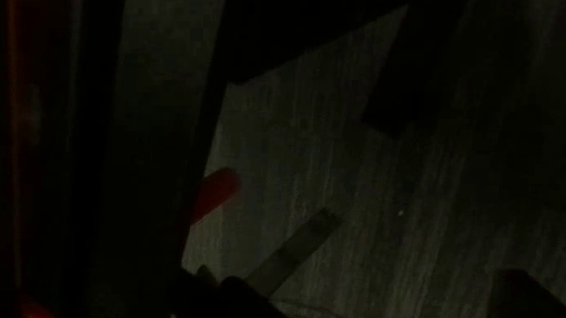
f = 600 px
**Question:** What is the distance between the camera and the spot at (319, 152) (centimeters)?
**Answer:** 112.6 cm

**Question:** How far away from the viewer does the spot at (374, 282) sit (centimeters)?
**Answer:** 118.4 cm

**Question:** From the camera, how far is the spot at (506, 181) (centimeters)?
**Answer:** 98.9 cm

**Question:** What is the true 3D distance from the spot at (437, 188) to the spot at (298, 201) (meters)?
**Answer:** 0.275 m

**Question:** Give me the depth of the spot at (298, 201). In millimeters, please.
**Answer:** 1193 mm

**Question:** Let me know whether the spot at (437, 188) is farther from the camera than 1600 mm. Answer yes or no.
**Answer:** no

